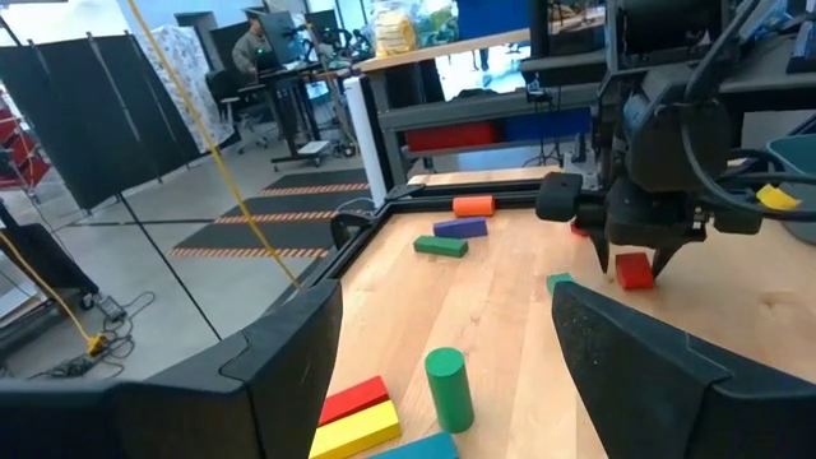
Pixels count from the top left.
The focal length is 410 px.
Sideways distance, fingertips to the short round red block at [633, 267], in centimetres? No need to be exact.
22 centimetres right, more or less.
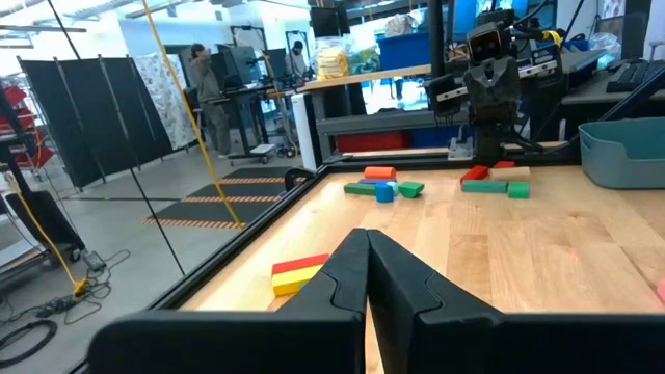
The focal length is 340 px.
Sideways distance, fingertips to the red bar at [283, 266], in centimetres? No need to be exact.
8 centimetres left, more or less.
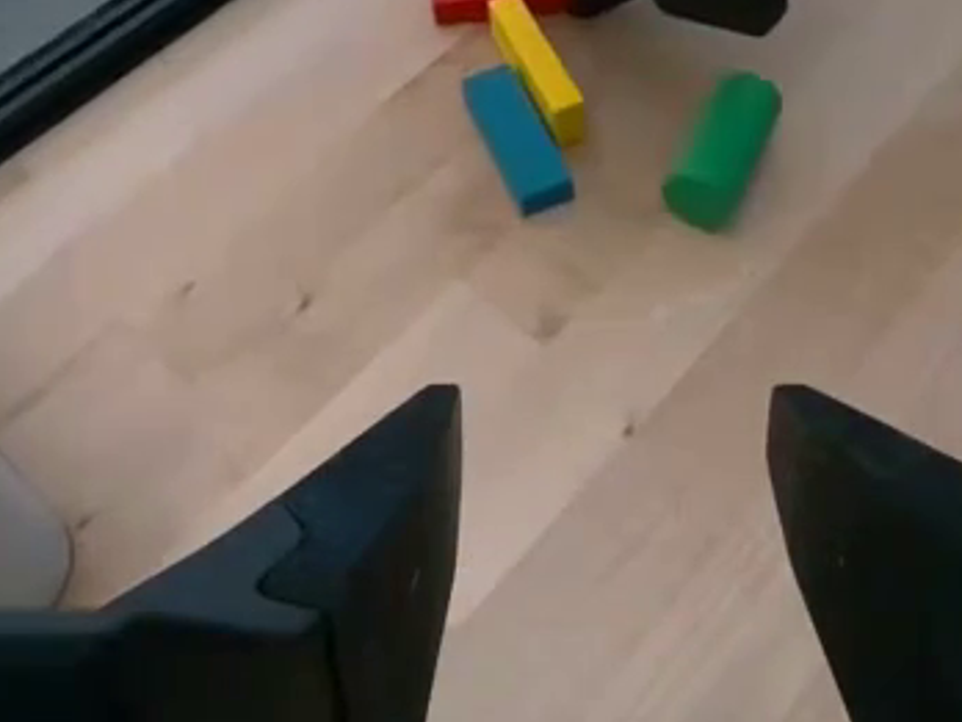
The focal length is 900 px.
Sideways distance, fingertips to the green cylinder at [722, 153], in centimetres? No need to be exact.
7 centimetres right, more or less.
